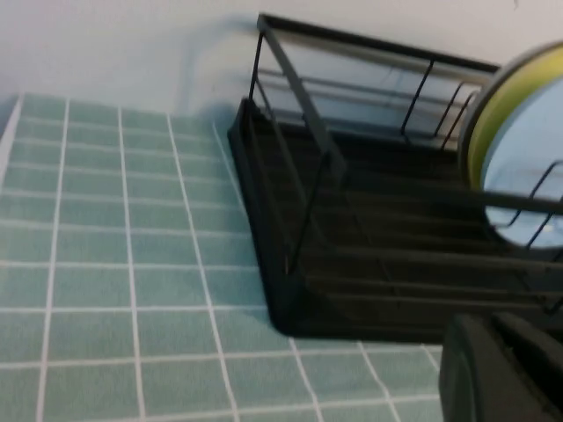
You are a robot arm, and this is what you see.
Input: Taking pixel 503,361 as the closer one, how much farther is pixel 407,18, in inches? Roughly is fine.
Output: approx. 19 in
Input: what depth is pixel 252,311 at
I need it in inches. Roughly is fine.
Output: approx. 15 in
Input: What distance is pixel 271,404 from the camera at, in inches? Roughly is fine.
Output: approx. 13 in
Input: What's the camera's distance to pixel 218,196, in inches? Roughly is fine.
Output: approx. 20 in
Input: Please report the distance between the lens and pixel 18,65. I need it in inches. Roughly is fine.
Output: approx. 22 in
